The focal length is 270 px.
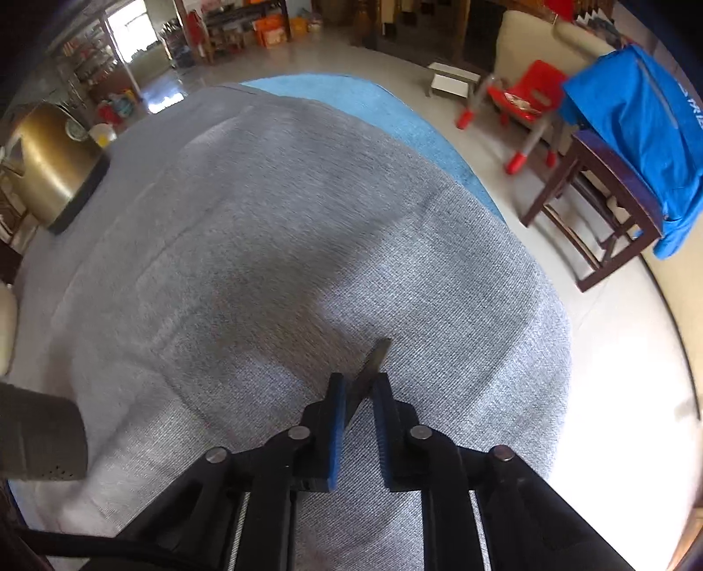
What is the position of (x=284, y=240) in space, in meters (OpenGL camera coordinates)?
(-0.042, 0.041, -0.151)

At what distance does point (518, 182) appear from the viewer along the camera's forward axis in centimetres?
94.0

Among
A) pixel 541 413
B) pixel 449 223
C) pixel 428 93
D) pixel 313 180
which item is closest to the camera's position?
pixel 541 413

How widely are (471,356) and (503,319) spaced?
0.089ft

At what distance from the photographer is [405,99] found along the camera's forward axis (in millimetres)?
1156

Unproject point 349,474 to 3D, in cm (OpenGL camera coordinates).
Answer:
(-0.3, -7.8, -11.1)

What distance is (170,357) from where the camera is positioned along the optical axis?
133mm

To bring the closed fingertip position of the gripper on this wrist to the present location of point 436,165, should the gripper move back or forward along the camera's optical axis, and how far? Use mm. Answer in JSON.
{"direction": "forward", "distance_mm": 21}

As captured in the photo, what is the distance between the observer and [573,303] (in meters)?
0.829

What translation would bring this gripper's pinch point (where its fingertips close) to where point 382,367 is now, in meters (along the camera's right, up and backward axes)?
(0.011, 0.010, 0.006)

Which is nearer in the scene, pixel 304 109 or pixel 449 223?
pixel 449 223

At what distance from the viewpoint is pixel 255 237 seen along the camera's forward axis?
0.154m

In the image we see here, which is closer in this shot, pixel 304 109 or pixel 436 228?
pixel 436 228

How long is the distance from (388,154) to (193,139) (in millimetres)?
217

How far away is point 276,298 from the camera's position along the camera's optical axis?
14.0 centimetres

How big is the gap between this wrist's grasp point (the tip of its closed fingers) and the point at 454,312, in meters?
0.059

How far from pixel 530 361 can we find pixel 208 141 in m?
0.316

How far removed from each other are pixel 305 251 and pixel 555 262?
1124 mm

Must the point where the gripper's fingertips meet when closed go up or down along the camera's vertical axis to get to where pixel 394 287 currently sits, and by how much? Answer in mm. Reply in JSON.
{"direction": "up", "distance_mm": 47}

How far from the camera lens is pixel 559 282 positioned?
85.1 centimetres

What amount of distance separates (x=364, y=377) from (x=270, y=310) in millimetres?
60

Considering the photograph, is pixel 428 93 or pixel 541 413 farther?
pixel 428 93

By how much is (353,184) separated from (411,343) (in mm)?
104

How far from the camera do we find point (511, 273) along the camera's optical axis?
12.8 cm

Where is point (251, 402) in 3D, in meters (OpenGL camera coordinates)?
(-0.052, -0.046, -0.123)

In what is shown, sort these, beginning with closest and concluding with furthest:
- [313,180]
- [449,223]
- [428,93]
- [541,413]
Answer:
[541,413]
[449,223]
[313,180]
[428,93]

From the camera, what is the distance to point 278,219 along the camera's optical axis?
6.18 inches
